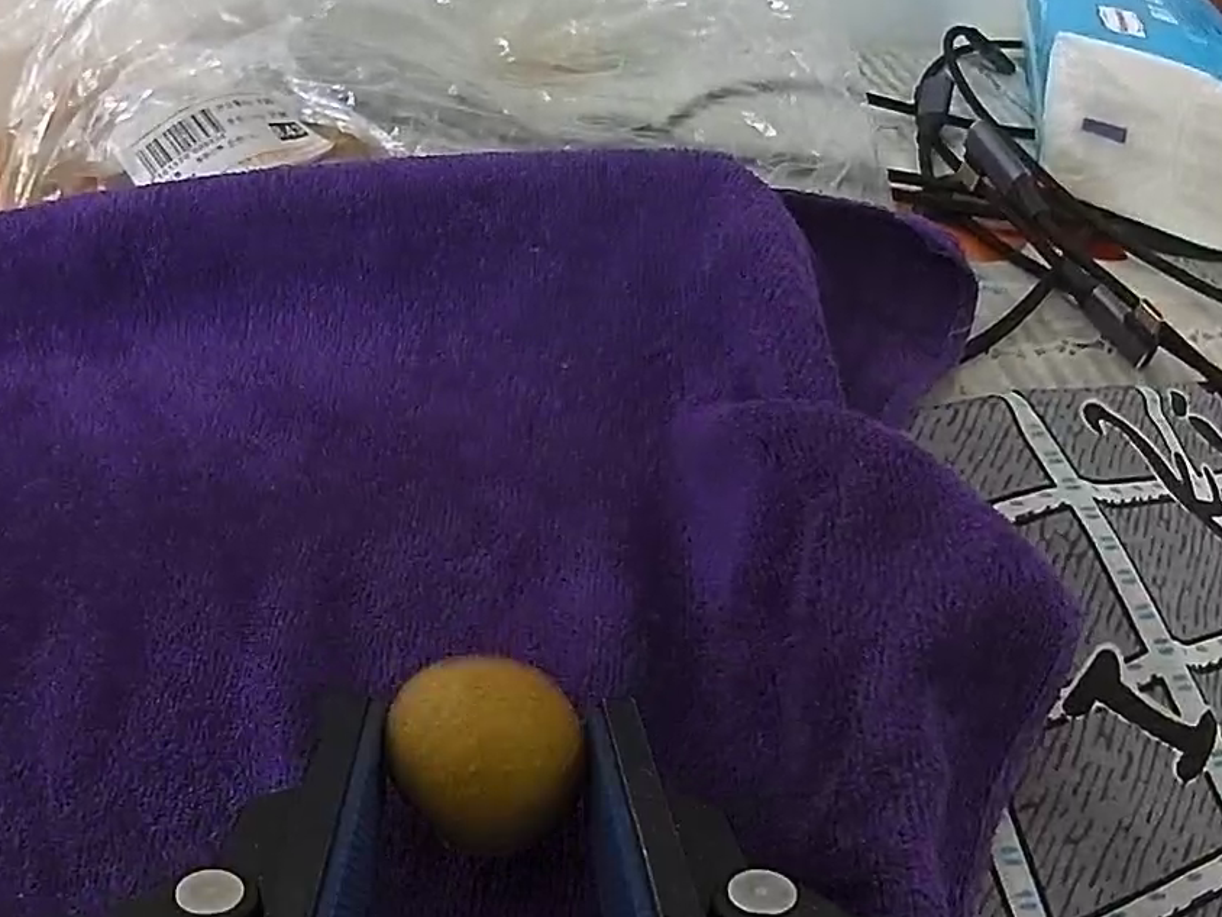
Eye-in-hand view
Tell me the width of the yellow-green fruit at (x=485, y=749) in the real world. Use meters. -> 0.026
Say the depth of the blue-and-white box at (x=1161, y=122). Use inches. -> 7.4
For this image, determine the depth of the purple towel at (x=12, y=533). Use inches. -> 6.6
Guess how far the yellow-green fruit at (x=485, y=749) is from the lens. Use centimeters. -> 10.8
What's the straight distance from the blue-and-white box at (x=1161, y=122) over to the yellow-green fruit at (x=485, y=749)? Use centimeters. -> 25.7
